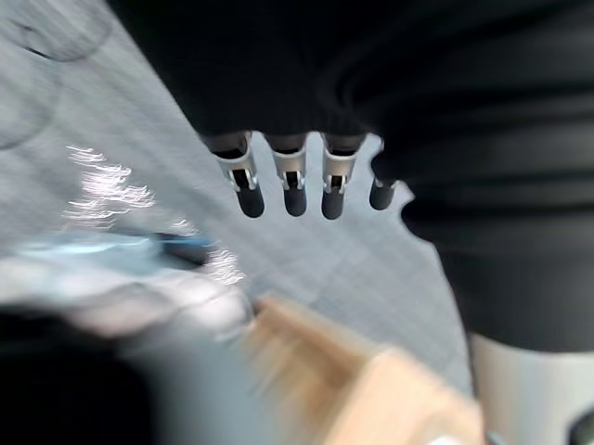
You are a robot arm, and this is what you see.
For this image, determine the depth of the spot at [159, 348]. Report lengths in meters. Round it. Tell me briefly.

It's 0.10 m away.

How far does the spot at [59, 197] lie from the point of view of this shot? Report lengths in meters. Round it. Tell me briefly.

It's roughly 0.56 m from the lens.

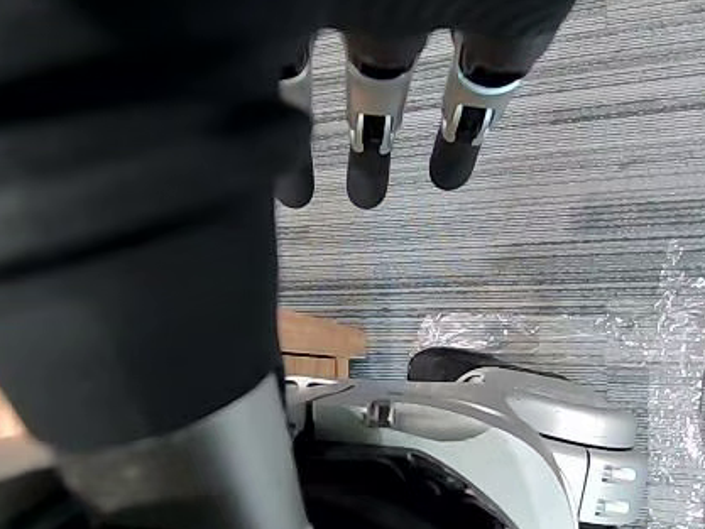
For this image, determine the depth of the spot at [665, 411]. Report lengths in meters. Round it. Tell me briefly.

It's 0.58 m away.

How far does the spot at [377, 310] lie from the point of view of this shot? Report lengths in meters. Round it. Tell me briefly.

It's roughly 0.69 m from the lens.

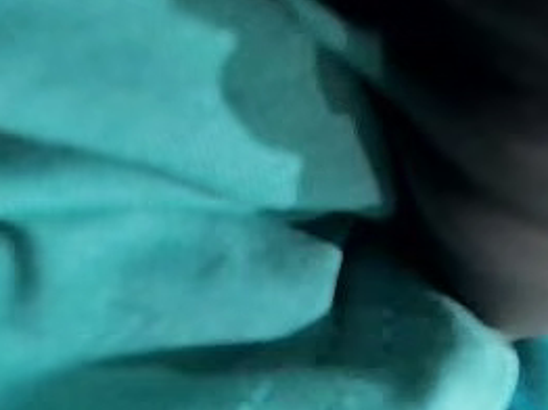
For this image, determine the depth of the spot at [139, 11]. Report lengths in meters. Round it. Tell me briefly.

It's 0.07 m away.

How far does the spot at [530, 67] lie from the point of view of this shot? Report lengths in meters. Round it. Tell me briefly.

It's roughly 0.07 m from the lens.

